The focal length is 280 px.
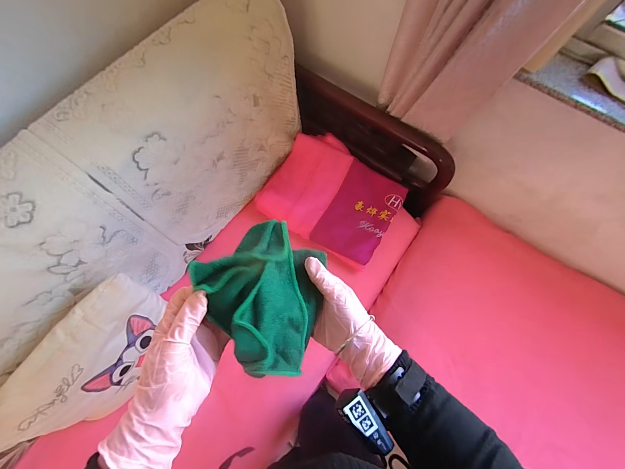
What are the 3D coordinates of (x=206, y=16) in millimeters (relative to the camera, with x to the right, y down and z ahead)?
(-226, -466, 607)

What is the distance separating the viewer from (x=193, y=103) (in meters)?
0.59

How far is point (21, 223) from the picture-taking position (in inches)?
18.68

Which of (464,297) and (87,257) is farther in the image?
(464,297)

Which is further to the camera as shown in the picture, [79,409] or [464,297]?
[464,297]

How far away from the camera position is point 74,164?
0.50 metres

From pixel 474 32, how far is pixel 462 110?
0.19 meters

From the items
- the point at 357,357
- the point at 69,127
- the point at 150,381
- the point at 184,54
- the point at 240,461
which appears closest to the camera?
the point at 150,381

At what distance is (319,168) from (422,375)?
2.308 feet

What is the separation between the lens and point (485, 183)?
95.1 cm

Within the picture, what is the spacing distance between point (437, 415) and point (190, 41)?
745 mm

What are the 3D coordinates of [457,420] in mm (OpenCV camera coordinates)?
(154, 197, 301)

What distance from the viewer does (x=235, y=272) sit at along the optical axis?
0.912ft

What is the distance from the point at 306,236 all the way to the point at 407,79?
1.660 feet

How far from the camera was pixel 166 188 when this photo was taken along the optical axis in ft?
2.12

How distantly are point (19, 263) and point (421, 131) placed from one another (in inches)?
37.78

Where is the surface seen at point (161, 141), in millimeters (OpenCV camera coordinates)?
(-308, -189, 578)

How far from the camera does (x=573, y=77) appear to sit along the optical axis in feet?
1.99

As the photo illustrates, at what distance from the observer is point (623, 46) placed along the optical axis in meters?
0.59

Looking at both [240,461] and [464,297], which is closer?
[240,461]

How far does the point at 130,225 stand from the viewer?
0.62 metres

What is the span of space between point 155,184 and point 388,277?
0.73 meters

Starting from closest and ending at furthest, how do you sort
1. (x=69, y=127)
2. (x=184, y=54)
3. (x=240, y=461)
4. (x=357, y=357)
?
(x=357, y=357), (x=69, y=127), (x=184, y=54), (x=240, y=461)
